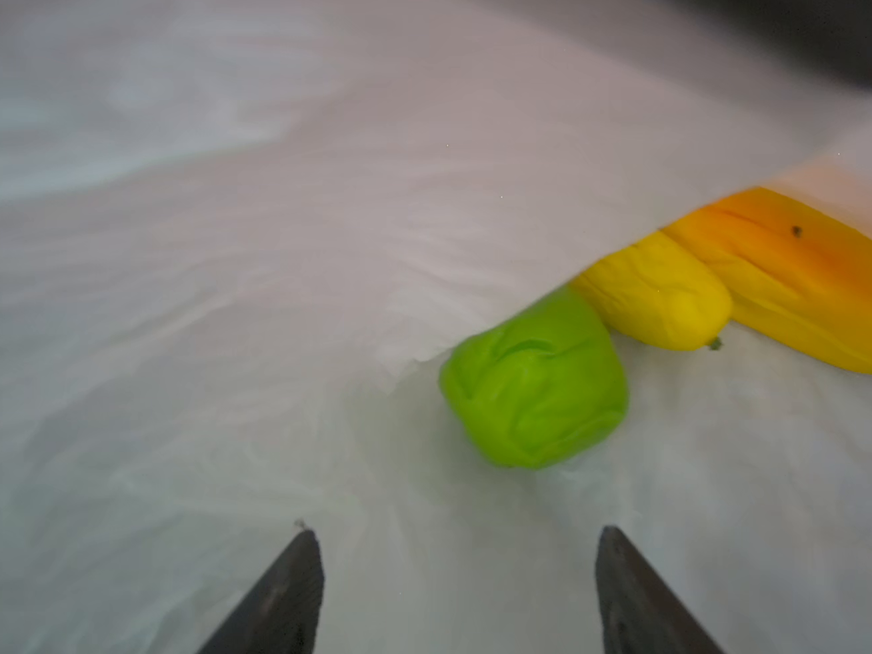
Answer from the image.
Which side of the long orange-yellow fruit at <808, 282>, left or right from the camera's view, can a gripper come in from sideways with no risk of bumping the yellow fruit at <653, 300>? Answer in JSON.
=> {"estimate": "right"}
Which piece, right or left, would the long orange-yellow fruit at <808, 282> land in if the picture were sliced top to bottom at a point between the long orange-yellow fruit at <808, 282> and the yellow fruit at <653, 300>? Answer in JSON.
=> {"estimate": "right"}
